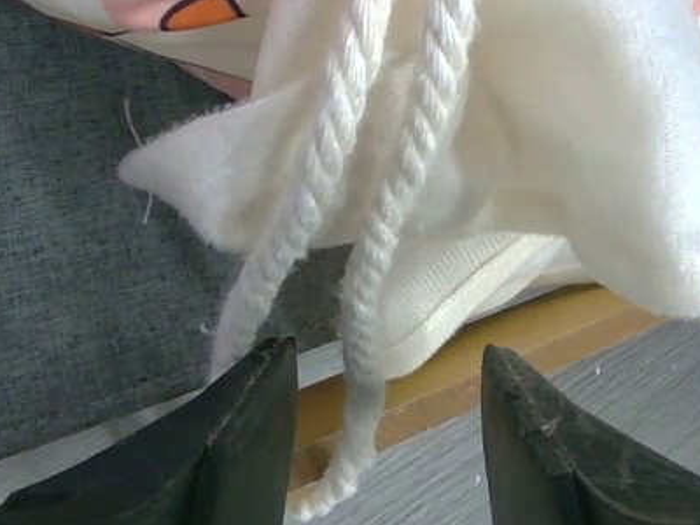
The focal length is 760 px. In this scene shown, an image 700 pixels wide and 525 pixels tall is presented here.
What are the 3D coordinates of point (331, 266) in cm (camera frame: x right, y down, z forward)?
(-0.5, 0.1, 22.0)

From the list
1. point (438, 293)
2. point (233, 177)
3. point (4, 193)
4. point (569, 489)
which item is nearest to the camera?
point (569, 489)

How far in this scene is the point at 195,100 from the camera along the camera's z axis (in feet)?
0.669

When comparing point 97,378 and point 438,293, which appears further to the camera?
point 97,378

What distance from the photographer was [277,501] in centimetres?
12.4

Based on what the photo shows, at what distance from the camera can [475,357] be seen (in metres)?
0.200

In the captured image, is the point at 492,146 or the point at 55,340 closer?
the point at 492,146

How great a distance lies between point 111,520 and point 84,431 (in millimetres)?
138

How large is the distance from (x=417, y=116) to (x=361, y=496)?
0.693 ft

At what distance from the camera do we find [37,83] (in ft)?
0.610

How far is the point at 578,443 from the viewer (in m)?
0.090

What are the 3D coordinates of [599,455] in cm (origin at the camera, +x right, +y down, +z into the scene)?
(2.9, 2.2, 8.5)

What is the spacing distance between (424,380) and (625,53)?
0.113 meters

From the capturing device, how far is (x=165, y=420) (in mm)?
103

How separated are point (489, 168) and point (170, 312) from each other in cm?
10.8

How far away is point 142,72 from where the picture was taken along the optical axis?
7.76 inches

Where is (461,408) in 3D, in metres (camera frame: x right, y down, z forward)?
(0.029, 0.038, 0.193)

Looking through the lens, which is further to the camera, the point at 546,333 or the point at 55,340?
the point at 546,333

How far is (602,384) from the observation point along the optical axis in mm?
341

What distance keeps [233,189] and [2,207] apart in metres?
0.094

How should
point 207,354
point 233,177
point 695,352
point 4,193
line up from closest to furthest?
point 233,177 < point 4,193 < point 207,354 < point 695,352

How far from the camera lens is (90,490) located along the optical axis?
3.03 inches

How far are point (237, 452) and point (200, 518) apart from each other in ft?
0.055
